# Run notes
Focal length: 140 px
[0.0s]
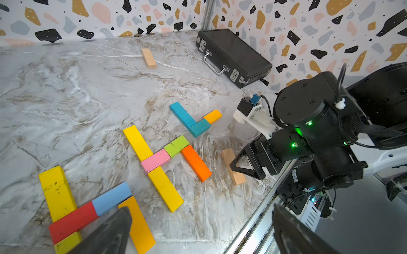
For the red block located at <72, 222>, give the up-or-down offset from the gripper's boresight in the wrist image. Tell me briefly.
Looks like 0.140 m down.
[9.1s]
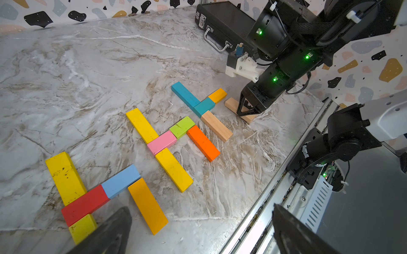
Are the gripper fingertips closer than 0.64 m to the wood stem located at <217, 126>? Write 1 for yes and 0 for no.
1
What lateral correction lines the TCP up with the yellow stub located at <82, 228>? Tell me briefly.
0.183 m left or so.
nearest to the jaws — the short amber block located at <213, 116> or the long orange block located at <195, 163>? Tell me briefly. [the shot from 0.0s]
closer: the long orange block
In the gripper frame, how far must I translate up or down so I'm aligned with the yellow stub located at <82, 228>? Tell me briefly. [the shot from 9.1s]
About 0.135 m down.
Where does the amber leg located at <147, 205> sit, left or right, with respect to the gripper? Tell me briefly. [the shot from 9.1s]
Left, judging by the image.
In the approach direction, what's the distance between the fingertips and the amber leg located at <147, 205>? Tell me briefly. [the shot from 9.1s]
0.108 m or so.
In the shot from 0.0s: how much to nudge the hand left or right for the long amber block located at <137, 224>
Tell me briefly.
0.113 m left or so.
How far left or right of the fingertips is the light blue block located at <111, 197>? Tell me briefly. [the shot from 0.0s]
Something like 0.165 m left.
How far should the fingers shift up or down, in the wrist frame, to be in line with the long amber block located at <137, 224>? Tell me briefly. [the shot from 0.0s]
Target offset 0.164 m down.
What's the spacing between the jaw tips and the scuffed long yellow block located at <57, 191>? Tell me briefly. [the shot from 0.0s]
0.297 m from the fingertips.
